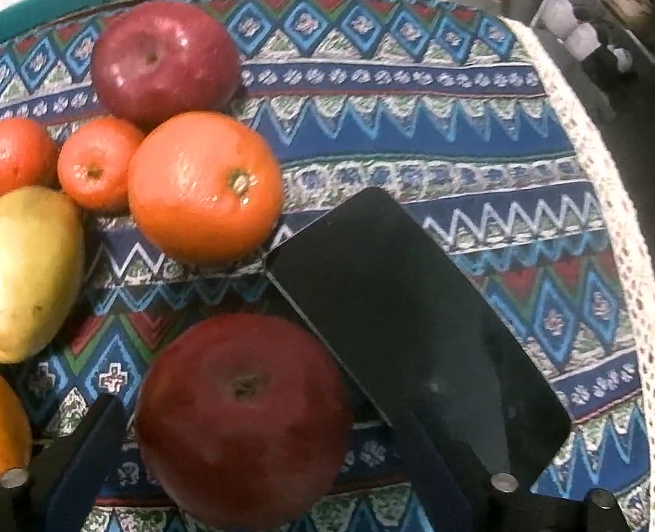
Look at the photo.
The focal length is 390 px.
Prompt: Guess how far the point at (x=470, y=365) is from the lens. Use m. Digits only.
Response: 0.157

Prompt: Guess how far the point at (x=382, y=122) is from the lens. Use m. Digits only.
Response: 0.211

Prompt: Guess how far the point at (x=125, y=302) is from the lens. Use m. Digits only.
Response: 0.156

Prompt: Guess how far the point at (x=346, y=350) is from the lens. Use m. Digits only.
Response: 0.153

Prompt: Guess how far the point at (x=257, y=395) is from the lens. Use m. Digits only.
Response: 0.094

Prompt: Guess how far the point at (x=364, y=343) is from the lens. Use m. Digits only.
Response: 0.155

